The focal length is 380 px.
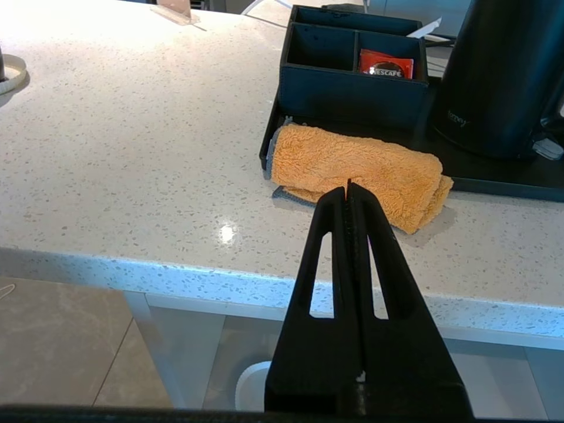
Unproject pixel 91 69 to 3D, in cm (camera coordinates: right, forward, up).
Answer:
(-23.7, 49.6, 17.8)

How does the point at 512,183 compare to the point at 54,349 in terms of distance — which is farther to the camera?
the point at 54,349

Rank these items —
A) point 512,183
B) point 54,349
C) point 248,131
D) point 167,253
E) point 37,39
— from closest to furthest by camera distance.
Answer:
1. point 167,253
2. point 512,183
3. point 248,131
4. point 37,39
5. point 54,349

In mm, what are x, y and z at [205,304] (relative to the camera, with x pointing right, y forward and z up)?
(-61, 309, -74)

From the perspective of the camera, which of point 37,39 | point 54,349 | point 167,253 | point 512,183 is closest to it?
point 167,253

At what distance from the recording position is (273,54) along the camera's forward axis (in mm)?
558

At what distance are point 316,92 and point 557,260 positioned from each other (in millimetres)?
285

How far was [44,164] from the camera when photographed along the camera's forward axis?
1.194 feet

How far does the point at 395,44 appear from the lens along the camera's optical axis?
17.76 inches

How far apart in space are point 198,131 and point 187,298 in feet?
0.605

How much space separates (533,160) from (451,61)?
0.142m

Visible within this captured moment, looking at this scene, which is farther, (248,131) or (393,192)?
(248,131)

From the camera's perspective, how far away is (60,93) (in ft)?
1.478

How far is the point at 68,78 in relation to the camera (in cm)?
47.5

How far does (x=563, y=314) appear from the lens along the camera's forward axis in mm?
272

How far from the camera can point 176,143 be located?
39.5 centimetres

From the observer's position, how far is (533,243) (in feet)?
1.043

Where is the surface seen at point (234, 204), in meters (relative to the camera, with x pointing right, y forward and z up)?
(-0.041, 0.333, 0.006)

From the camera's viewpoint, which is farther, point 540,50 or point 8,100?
point 8,100

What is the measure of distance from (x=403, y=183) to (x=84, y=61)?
441 mm

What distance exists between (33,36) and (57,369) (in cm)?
87.9

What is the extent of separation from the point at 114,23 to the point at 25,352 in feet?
3.094

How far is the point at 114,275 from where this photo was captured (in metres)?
0.299
